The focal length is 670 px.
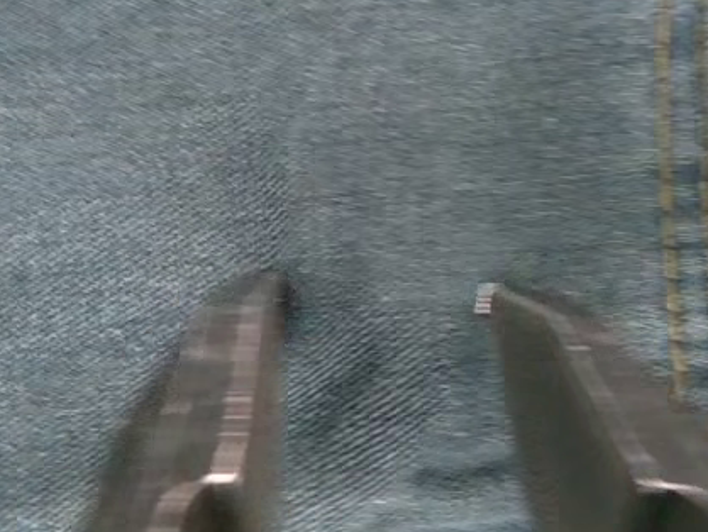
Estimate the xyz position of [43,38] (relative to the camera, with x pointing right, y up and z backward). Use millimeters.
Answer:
(-52, 38, -107)

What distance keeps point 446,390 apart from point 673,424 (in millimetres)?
45

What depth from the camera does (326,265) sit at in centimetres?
10.7

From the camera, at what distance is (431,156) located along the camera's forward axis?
0.107 meters

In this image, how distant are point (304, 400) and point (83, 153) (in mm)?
54

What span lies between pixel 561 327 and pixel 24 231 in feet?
0.279

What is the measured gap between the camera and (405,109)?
0.349 feet

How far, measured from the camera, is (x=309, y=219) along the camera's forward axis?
107 millimetres

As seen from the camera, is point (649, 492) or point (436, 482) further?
point (436, 482)

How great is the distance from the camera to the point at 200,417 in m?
0.068

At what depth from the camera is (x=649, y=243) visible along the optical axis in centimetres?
10.5

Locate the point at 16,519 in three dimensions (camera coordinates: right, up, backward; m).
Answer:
(-0.055, -0.041, -0.109)

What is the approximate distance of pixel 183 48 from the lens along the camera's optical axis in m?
0.107

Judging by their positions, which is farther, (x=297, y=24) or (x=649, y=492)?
(x=297, y=24)

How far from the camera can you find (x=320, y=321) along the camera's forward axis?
10.8 cm

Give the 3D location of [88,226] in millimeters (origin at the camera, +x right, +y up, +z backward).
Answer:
(-43, 6, -108)

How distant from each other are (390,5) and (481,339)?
0.182 ft

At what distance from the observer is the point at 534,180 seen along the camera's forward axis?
0.348ft

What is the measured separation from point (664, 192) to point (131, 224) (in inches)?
3.35

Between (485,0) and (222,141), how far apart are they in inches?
1.88
